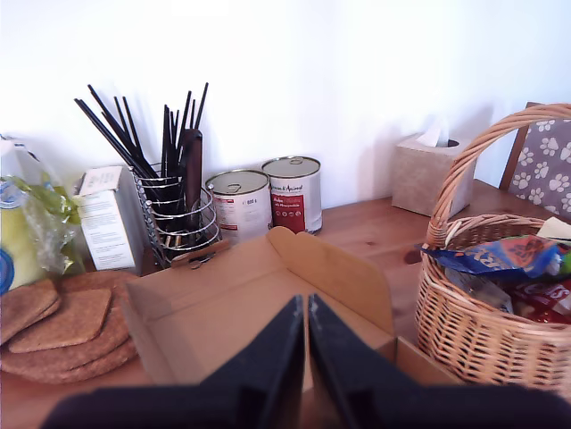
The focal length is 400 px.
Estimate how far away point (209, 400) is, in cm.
5.6
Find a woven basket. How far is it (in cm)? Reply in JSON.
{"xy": [484, 344], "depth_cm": 33.2}
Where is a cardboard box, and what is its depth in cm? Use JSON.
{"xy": [105, 198], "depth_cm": 55.8}
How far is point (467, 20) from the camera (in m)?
0.728
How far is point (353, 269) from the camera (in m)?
0.431
